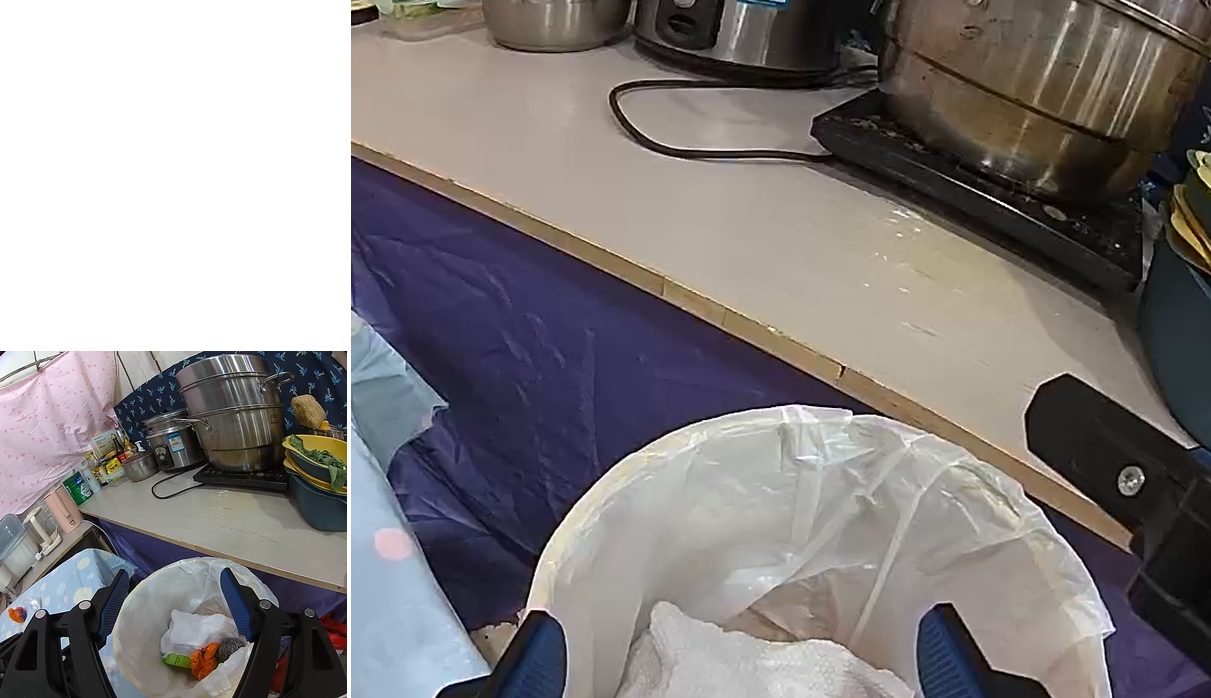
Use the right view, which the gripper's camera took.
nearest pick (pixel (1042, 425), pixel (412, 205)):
pixel (1042, 425)
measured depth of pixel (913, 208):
20.4 in
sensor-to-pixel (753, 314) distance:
14.5 in
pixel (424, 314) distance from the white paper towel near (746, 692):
21.3 in
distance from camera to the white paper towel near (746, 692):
13.2 in
